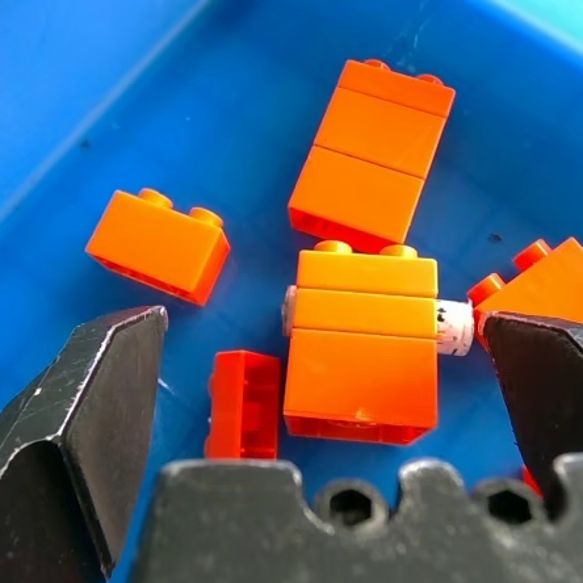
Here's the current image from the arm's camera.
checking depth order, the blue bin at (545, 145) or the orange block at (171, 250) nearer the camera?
orange block

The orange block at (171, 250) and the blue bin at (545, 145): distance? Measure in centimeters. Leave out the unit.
11.1

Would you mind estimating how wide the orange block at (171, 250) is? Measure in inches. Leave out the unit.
0.8

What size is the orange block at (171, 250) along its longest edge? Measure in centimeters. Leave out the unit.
3.2

